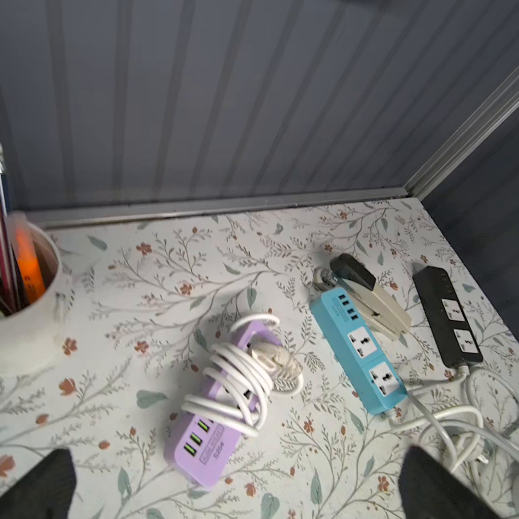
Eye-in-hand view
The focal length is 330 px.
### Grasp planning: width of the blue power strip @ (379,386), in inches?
2.3

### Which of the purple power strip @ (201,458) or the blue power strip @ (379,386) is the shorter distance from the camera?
purple power strip

